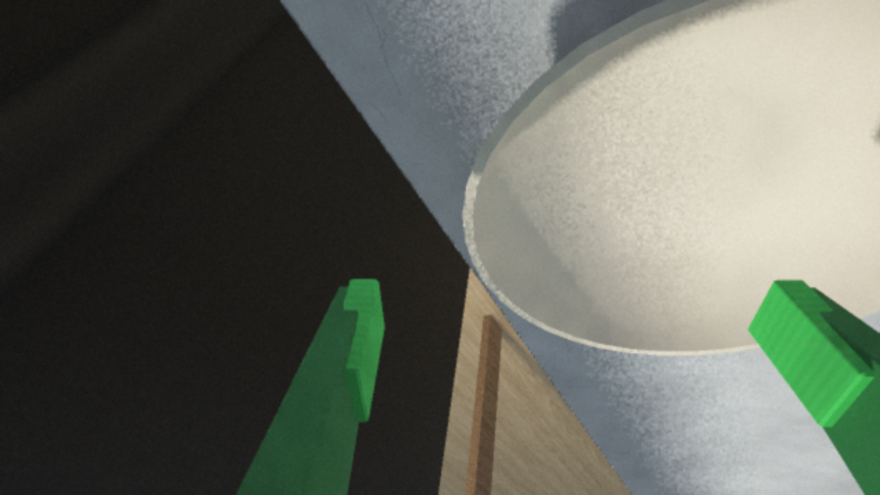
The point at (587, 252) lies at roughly 0.172 metres from the camera.
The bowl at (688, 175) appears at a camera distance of 0.145 metres.
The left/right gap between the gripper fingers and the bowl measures 0.050 metres to the right.
